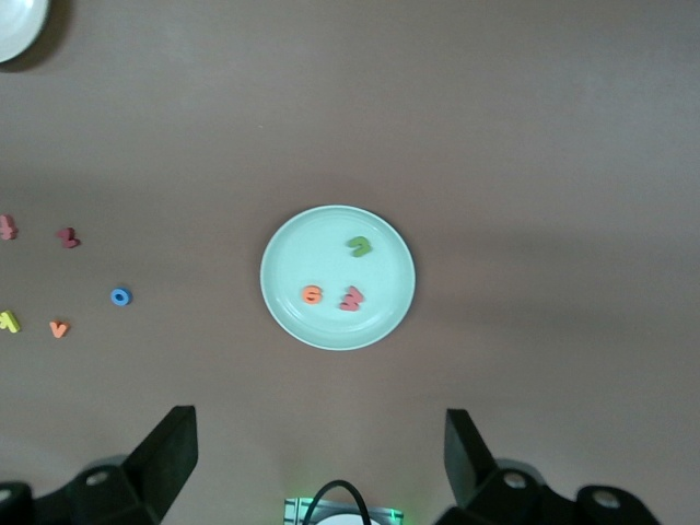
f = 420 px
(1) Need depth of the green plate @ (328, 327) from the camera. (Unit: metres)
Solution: 0.586
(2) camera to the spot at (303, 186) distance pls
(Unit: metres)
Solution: 0.537
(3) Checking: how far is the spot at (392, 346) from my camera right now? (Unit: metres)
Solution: 0.598
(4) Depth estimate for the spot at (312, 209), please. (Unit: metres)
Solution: 0.517
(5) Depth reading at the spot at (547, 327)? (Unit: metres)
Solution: 0.578
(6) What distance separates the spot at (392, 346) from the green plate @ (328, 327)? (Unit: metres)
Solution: 0.094
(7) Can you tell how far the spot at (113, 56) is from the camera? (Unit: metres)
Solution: 0.502
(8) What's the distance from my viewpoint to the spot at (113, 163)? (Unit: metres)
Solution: 0.541
